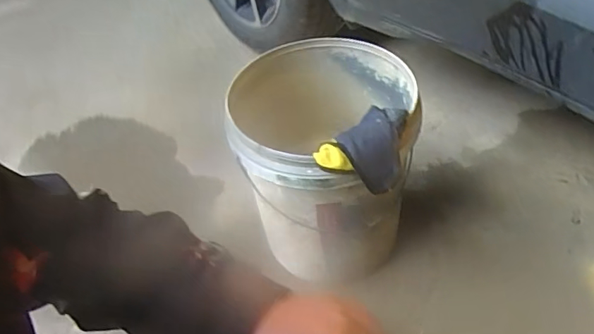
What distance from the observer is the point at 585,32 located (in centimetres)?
64.3

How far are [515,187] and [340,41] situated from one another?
49.9 centimetres

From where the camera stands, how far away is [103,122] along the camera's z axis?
4.487 feet

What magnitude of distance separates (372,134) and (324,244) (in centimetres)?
25.0

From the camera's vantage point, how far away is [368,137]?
65.1 cm

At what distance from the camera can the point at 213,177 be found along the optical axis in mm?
1171

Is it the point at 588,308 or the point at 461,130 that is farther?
the point at 461,130

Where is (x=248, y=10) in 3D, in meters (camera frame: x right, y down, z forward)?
(-0.142, -0.462, 1.429)

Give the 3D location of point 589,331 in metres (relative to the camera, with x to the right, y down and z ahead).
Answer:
(0.491, 0.277, 0.816)

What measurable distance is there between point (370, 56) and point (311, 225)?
31.3 centimetres

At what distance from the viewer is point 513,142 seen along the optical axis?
1114 mm

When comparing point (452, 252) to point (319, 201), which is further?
point (452, 252)

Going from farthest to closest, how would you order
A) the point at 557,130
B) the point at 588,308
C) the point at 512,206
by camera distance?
the point at 557,130, the point at 512,206, the point at 588,308

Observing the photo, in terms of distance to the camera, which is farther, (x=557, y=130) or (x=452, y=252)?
(x=557, y=130)

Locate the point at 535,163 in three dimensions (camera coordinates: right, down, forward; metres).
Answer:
(0.528, -0.007, 1.078)

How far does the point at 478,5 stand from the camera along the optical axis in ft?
2.473

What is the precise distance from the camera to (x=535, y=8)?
2.232 ft

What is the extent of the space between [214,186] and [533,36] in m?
0.748

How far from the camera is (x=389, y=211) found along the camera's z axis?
842mm

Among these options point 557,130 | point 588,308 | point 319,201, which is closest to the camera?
point 319,201

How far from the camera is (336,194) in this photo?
2.381 ft

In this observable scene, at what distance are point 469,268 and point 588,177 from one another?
1.160 feet

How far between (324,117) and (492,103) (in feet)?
1.728
